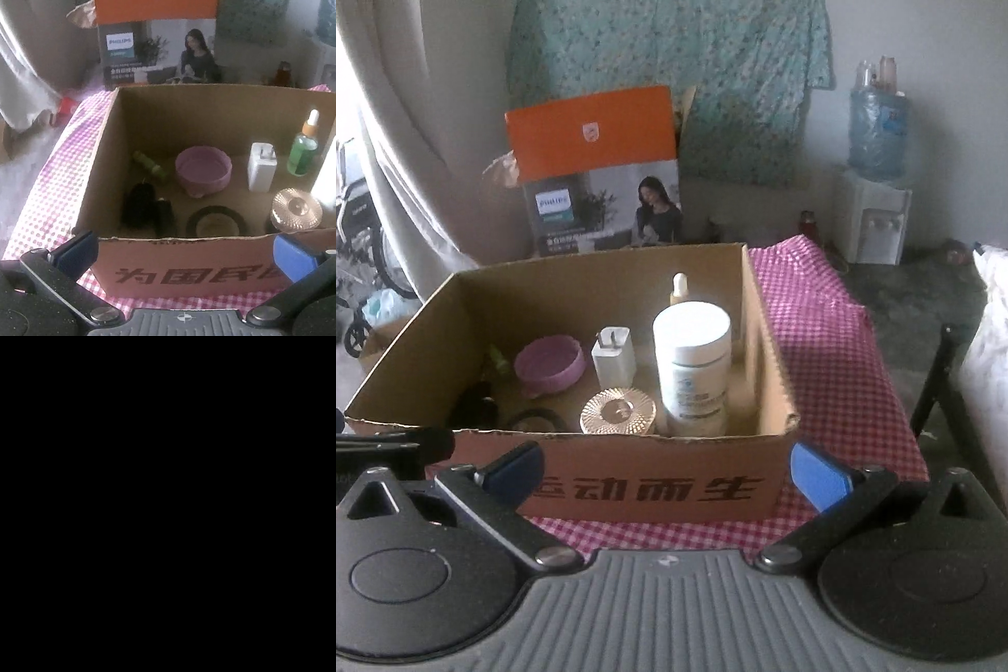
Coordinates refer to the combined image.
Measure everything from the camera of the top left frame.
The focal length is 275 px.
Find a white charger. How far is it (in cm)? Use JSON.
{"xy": [262, 167], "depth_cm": 30.6}
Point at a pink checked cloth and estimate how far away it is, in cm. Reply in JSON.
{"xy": [50, 193], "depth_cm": 32.4}
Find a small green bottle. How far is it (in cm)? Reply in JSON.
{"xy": [149, 165], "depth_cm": 34.6}
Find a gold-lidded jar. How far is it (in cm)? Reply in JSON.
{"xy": [296, 211], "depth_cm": 25.7}
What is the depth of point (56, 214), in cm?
30.1
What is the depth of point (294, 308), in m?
0.065
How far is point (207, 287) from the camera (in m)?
0.216
